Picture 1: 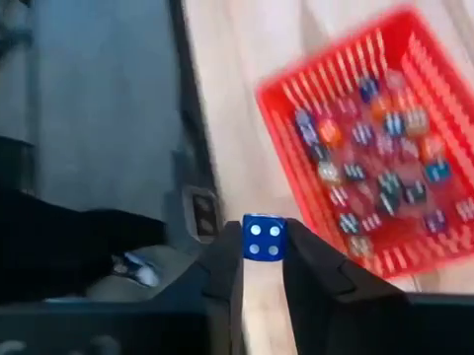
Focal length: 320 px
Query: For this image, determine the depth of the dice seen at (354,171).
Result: 24.6 centimetres
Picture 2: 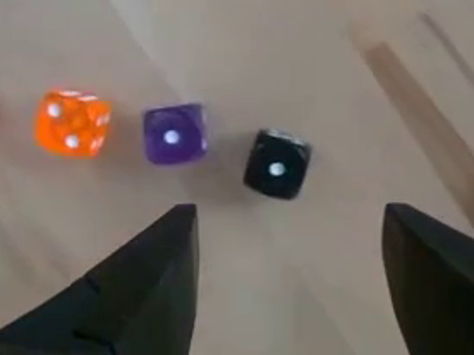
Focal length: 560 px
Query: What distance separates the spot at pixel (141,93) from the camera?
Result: 14.1 centimetres
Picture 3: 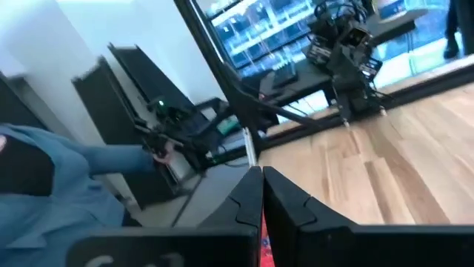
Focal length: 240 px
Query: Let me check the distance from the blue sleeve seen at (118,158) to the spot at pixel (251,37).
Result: 274.3 centimetres
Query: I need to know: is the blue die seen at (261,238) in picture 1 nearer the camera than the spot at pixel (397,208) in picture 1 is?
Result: Yes
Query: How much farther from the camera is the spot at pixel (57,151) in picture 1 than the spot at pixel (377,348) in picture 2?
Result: 116.9 centimetres
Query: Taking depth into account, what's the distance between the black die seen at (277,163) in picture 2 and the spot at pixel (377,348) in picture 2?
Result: 5.8 centimetres
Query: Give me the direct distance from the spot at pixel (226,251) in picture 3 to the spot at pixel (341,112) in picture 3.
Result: 80.8 centimetres
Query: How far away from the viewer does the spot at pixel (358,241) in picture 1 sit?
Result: 23.7 centimetres
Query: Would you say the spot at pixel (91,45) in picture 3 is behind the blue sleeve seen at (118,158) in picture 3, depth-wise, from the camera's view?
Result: Yes
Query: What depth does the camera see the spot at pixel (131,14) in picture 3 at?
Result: 266.1 centimetres
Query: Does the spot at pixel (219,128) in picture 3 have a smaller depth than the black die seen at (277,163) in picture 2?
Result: No
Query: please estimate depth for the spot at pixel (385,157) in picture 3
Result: 56.0 centimetres
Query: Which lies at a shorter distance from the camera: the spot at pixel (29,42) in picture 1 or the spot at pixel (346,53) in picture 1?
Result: The spot at pixel (346,53) in picture 1
